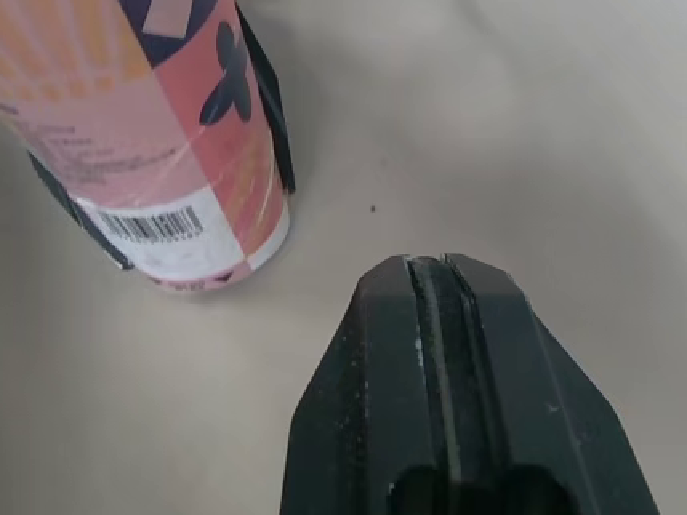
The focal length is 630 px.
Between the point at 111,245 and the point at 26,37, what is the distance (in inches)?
3.34

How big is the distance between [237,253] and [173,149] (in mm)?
51

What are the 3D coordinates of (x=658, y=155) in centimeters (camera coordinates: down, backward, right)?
(-3.6, -21.4, 11.1)

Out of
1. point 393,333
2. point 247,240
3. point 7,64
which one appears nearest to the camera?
point 393,333

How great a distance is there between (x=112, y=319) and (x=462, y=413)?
16.4 cm

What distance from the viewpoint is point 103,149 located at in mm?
137

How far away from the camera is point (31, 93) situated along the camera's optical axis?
120 mm

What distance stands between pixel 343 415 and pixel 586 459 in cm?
2.4

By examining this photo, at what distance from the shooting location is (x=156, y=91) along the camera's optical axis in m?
0.128

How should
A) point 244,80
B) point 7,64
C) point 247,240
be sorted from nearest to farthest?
point 7,64
point 244,80
point 247,240

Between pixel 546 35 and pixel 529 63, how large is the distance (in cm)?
1.7

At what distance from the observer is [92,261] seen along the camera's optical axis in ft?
0.699

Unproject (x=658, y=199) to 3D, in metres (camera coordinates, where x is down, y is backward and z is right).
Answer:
(-0.020, -0.206, 0.106)

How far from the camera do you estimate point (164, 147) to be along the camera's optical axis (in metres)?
0.143

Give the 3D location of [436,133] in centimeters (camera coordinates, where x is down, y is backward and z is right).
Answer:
(-4.5, -22.6, 3.4)

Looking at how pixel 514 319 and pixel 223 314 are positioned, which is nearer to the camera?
pixel 514 319

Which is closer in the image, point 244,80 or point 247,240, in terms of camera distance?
point 244,80

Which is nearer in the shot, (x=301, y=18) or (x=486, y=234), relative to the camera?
(x=486, y=234)

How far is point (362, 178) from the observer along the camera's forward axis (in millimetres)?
219

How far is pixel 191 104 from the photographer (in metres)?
0.137

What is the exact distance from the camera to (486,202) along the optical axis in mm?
211

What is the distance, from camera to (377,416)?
62 millimetres
